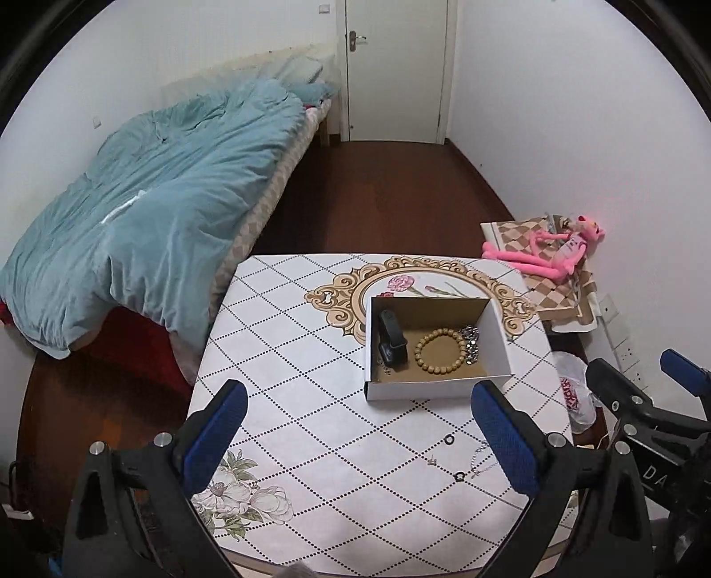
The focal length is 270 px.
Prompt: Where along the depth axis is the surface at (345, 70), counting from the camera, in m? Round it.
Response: 1.60 metres

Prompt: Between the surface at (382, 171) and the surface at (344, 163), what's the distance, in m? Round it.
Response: 0.30 metres

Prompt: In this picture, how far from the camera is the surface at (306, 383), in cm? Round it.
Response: 36 centimetres

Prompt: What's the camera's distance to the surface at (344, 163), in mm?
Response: 1798 millimetres

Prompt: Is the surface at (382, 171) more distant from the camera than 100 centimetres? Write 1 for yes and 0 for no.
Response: 1

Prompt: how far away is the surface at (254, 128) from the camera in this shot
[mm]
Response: 742 millimetres

